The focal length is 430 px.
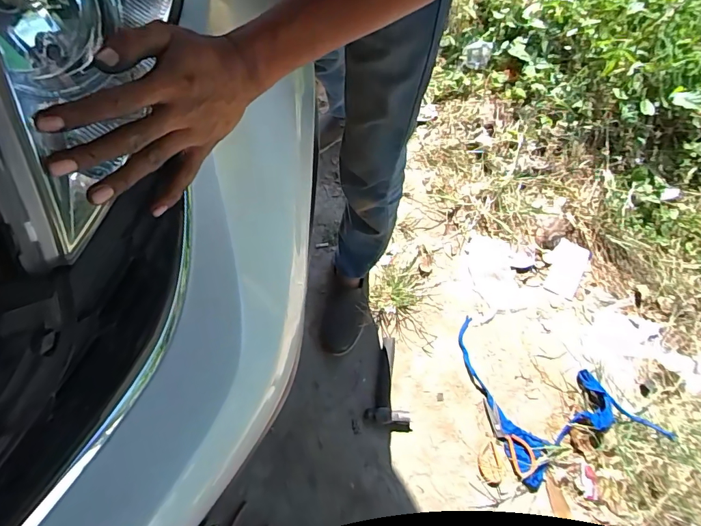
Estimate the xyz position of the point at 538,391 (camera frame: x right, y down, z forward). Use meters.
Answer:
(0.468, 0.320, 1.064)

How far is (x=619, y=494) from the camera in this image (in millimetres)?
957

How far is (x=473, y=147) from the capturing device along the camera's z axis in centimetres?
129.6

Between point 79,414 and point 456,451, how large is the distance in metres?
0.865

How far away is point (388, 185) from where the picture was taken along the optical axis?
0.713 m

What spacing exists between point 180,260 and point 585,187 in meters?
1.247

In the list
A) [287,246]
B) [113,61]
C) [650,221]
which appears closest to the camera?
[113,61]

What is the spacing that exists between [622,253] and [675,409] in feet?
1.382

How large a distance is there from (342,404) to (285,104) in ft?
2.404

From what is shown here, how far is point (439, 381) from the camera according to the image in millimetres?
1066

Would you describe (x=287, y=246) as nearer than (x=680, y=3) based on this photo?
Yes

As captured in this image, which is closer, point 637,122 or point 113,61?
point 113,61

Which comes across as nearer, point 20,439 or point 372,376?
point 20,439

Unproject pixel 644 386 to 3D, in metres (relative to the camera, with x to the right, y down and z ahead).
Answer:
(0.738, 0.311, 1.069)

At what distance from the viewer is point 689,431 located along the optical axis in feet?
3.327

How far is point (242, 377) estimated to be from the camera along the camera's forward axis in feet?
1.385

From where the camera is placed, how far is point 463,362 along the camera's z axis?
107.7cm

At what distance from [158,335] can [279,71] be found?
0.888 ft

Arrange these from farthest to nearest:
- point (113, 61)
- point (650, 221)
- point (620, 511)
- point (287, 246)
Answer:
point (650, 221), point (620, 511), point (287, 246), point (113, 61)

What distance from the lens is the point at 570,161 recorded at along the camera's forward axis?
1296 mm

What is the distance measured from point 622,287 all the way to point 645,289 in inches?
2.20

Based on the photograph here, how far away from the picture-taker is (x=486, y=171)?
4.260ft

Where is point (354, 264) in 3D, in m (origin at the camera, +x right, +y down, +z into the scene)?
(0.010, 0.002, 0.979)
